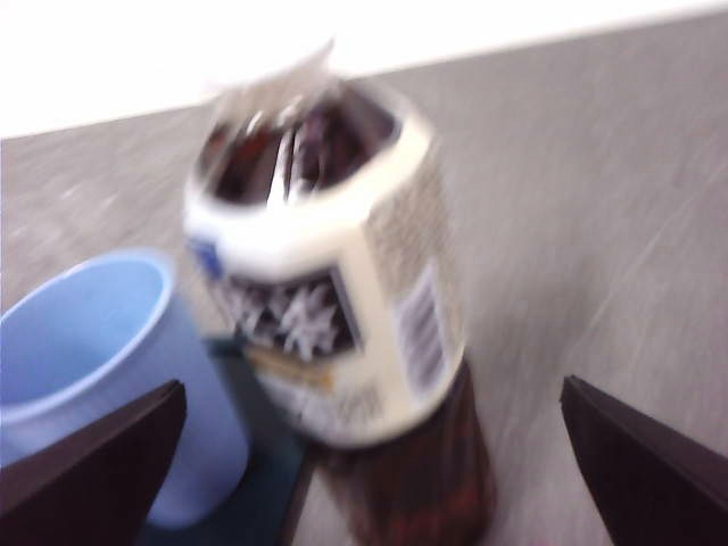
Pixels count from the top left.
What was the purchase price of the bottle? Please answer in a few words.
Cannot be determined from the photo

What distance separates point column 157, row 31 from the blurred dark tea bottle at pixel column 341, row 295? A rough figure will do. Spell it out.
six hundred forty-three millimetres

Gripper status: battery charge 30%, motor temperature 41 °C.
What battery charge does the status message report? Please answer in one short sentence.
The reported battery charge is 30%.

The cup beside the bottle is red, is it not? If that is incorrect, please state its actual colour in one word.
Blue

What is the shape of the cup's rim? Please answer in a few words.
Round

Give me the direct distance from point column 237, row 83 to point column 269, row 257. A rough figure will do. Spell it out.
thirty-six millimetres

